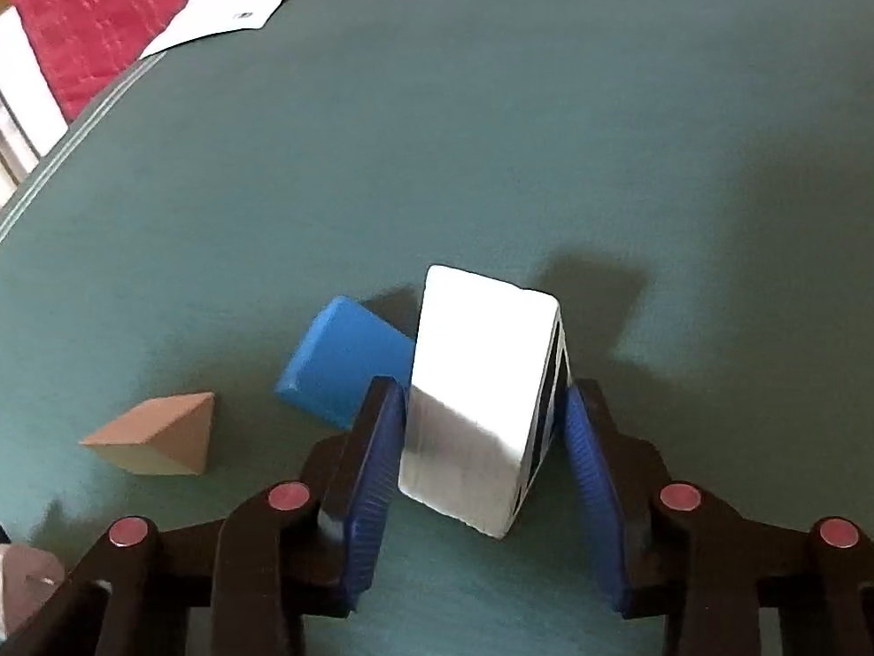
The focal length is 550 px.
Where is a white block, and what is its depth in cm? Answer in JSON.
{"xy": [480, 386], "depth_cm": 10.7}
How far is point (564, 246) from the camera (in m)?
0.163
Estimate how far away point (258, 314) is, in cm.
17.1
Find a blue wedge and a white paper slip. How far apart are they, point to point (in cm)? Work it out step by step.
Blue wedge: pixel (343, 364), depth ≈ 13.3 cm
White paper slip: pixel (232, 10), depth ≈ 38.2 cm
Difference across the image ≈ 28.0 cm
Depth difference = 38.2 - 13.3 = 24.9 cm
Straight-line distance = √(difference across the image² + depth difference²) = √(28.0² + 24.9²) = 37.5 cm
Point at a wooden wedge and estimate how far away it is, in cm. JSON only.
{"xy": [157, 435], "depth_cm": 12.2}
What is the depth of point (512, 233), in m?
0.171
